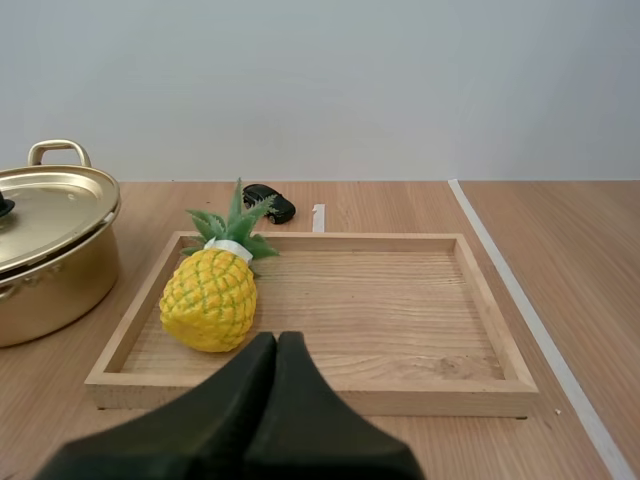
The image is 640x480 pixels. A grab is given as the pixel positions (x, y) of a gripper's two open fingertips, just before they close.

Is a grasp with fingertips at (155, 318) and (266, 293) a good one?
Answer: Yes

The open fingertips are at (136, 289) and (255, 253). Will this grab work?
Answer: No

